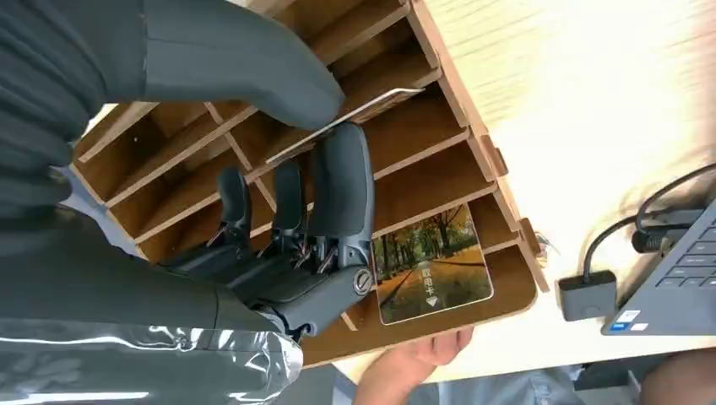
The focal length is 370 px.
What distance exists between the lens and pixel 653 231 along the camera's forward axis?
311 millimetres

